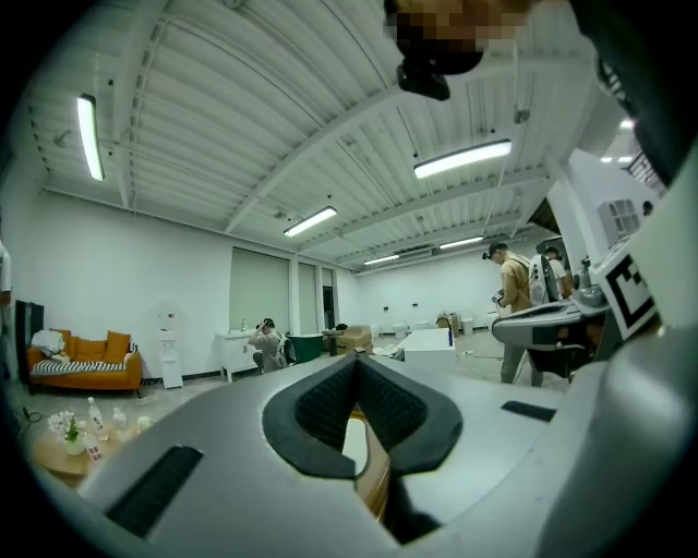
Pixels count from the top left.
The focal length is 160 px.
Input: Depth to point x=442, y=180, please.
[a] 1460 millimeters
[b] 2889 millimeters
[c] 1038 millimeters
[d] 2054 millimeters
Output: [d]
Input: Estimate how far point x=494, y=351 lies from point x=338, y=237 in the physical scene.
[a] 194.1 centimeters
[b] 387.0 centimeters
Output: [b]
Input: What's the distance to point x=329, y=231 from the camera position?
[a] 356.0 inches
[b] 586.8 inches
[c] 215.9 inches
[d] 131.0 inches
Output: [d]
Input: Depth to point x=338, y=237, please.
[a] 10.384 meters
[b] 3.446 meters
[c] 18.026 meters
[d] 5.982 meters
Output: [b]
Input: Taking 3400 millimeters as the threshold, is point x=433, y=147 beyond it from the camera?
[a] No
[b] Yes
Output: [a]
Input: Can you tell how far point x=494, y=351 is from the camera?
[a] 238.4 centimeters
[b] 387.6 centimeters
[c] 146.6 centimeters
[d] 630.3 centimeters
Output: [a]
